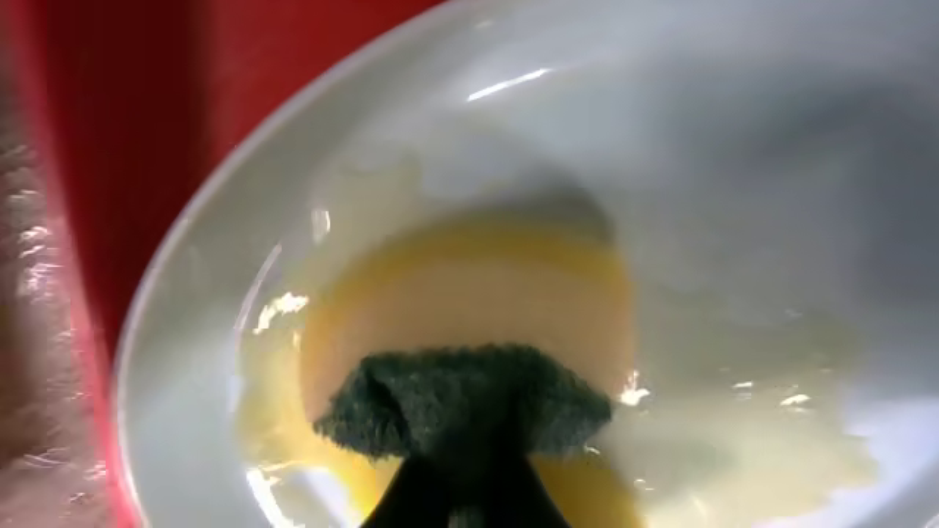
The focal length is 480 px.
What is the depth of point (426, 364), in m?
0.093
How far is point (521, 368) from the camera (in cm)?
9.6
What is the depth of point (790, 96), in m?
0.075
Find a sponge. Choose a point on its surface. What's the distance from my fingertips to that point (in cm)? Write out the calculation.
Where the fingertips would meet: at (466, 433), depth ≈ 9.5 cm
Sponge: at (458, 409), depth ≈ 9.2 cm
Forward = object depth − fingertip depth = 9.2 − 9.5 = -0.3 cm
Right of the fingertips ≈ -0.2 cm
Down from the fingertips ≈ -0.6 cm
Distance = √(forward² + right² + down²) = √((-0.3)² + (-0.2)² + (-0.6)²) = 0.7 cm
